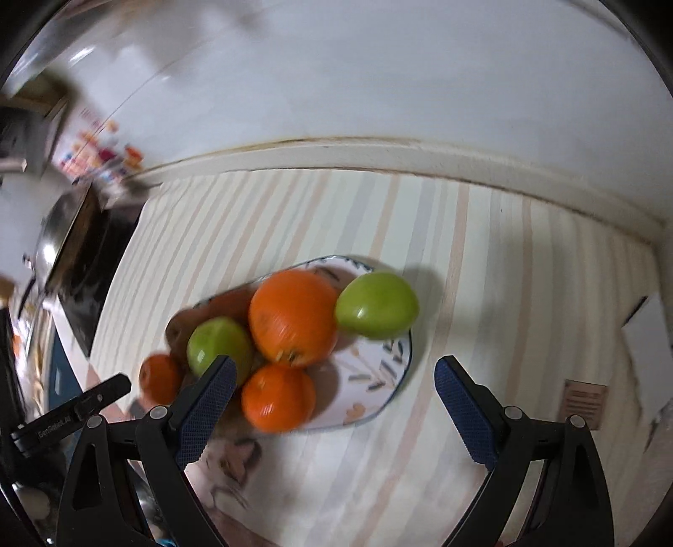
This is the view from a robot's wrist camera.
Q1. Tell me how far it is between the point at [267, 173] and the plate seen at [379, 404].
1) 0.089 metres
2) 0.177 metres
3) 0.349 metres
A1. 3

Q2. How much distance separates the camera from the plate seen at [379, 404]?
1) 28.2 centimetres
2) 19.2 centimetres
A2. 2

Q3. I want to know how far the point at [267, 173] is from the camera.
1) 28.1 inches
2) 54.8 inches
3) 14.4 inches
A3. 3

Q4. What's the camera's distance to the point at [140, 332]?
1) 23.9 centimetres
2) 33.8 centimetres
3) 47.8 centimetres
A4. 2

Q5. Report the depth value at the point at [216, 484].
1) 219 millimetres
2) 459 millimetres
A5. 1

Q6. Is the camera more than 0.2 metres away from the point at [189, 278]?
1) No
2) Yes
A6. 2

